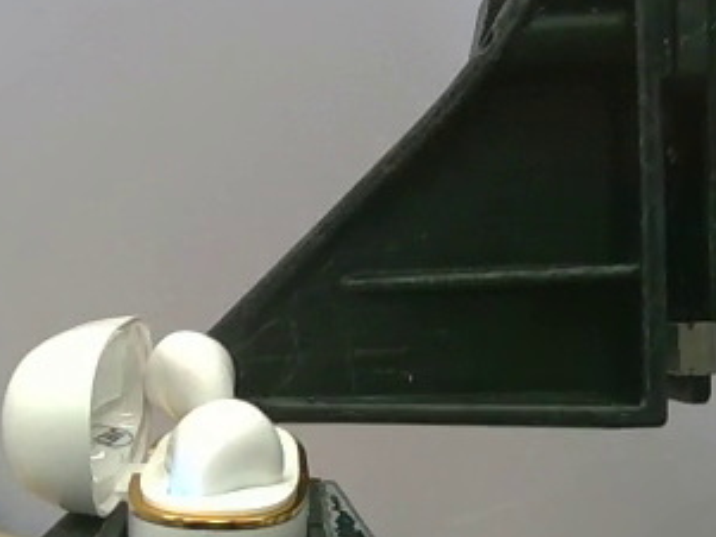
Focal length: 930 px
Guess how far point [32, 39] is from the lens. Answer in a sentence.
The camera is 30.2 inches from point [32, 39].
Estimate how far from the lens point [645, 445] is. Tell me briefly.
Close to 26.3 inches.
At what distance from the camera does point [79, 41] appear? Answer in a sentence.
The depth is 29.7 inches.
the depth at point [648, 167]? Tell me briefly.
Roughly 5.7 inches.
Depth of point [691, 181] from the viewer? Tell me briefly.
6.7 inches from the camera.
